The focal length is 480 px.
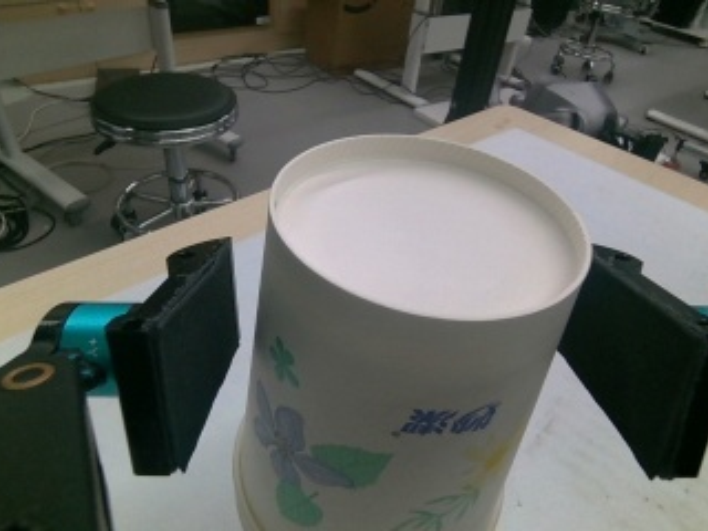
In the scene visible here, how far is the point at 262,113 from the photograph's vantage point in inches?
79.98

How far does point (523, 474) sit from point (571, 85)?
2.006m

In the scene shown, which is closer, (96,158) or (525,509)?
(525,509)

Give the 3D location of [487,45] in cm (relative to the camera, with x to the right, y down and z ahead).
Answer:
(35.6, -58.5, 127.0)

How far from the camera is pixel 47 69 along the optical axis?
145.7 centimetres

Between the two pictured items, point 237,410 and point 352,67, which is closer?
point 237,410

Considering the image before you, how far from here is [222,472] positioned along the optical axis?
232 millimetres

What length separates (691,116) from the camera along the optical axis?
2565mm

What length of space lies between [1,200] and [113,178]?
313 millimetres

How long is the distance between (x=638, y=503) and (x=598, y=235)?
0.246 m

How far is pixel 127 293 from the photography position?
12.60 inches

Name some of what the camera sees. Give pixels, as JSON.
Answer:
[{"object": "top cup", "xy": [417, 332]}]

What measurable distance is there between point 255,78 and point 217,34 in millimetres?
344

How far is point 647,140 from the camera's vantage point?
1.701 m

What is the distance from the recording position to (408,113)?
2.191 m

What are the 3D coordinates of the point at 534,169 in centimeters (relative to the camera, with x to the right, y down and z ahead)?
(19.3, -10.3, 51.3)

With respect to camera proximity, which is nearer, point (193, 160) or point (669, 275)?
point (669, 275)

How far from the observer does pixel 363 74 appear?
95.31 inches
